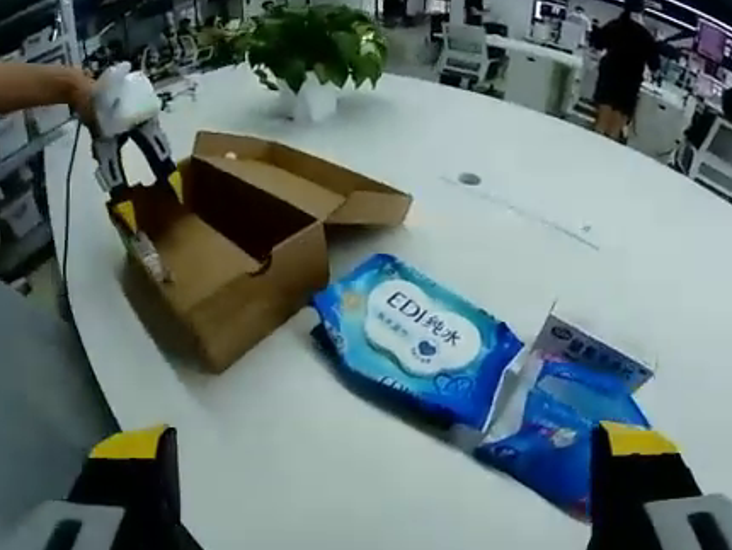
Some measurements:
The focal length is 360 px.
Q: How far is the surface at x=514, y=446 from where the picture was taken (centimeters)? A rough figure will do.
A: roughly 23 centimeters
Q: Estimate depth: the surface at x=559, y=17. (Unit: centimeters) A rough figure will do.
A: roughly 389 centimeters
Q: Which is nearer to us in this shot, the surface at x=351, y=297 or the surface at x=334, y=452?
A: the surface at x=334, y=452
